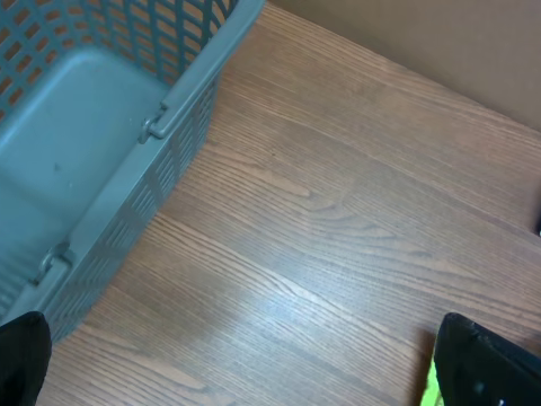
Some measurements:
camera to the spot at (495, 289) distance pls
approx. 52 cm
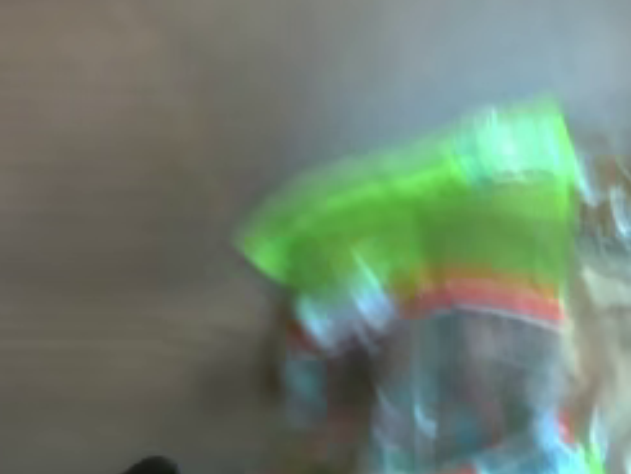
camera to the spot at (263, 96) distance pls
approx. 40 cm
